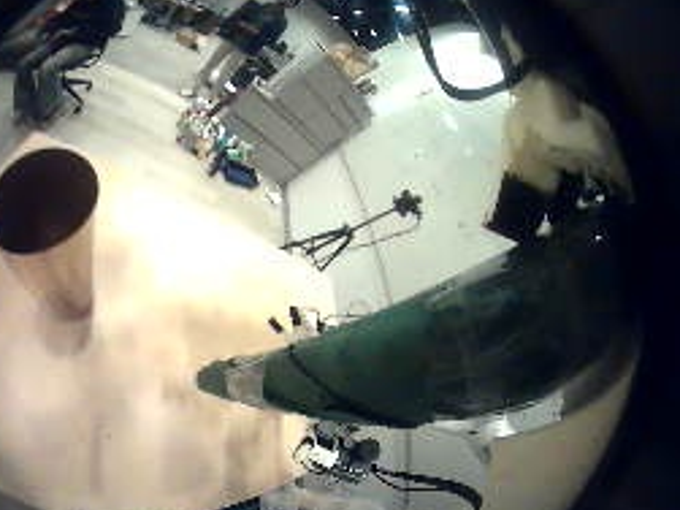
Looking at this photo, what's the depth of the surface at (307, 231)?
The surface at (307, 231) lies at roughly 167.9 cm from the camera.
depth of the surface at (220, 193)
Looking through the camera, the surface at (220, 193) is about 130.9 cm away.
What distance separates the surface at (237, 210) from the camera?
The depth of the surface at (237, 210) is 139.2 cm.
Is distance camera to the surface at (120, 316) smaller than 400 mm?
Yep
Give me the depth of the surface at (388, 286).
In camera coordinates, the surface at (388, 286) has a depth of 117.5 cm.
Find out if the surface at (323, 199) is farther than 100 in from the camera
Nope
